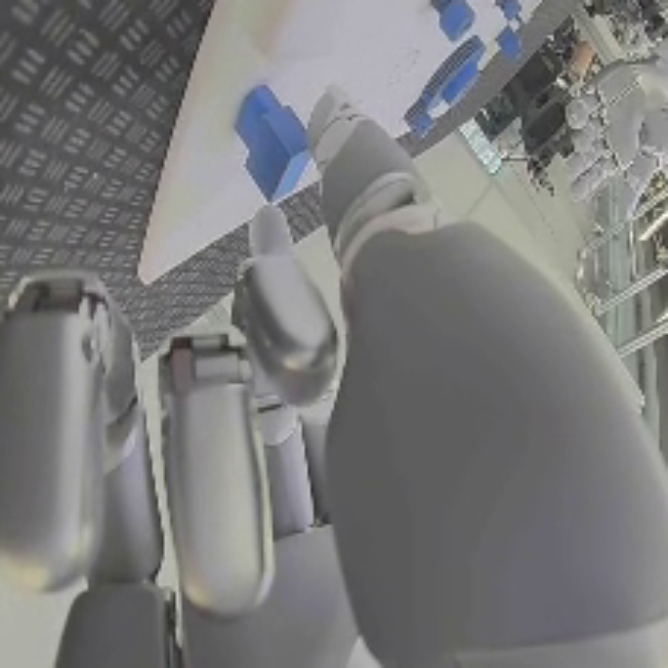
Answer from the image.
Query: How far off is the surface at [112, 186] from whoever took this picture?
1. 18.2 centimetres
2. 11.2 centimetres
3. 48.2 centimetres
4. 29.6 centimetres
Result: 2
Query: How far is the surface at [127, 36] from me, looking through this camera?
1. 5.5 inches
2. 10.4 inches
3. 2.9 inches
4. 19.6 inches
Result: 3
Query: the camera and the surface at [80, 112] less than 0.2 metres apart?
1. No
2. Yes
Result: 2
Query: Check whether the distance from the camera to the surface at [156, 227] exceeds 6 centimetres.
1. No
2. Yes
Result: 2
